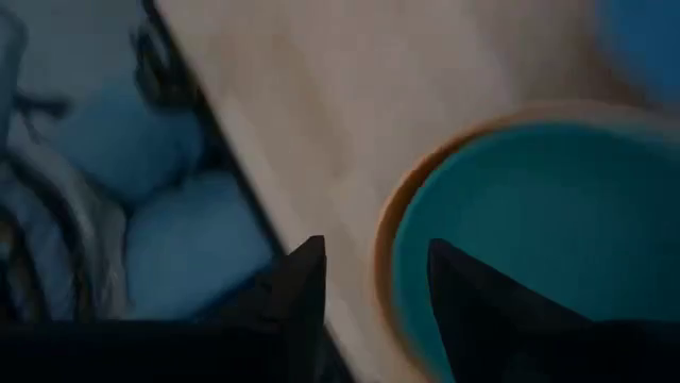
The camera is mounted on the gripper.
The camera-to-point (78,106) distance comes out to 0.568 metres.
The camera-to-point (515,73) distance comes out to 0.235 metres.
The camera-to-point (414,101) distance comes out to 0.271 metres.
